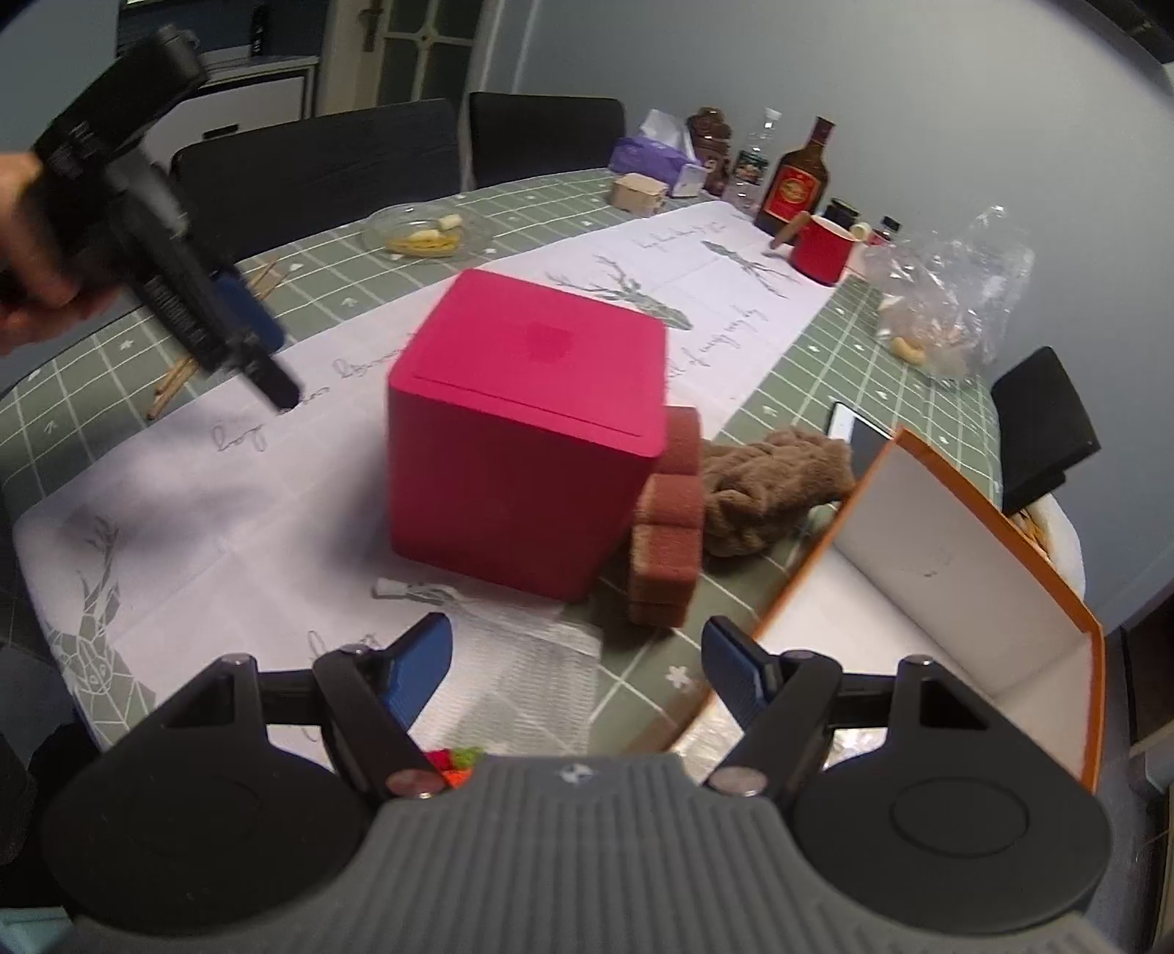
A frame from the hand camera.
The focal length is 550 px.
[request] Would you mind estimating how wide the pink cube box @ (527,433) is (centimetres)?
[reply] about 11.3 centimetres
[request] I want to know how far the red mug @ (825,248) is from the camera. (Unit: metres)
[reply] about 0.723 metres
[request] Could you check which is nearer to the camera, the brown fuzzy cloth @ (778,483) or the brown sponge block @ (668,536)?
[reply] the brown sponge block
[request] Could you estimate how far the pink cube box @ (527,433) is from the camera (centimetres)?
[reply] about 21.4 centimetres
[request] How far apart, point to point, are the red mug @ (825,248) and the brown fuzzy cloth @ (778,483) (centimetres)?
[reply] about 61.4 centimetres
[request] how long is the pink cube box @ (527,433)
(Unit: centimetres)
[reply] about 15.9 centimetres
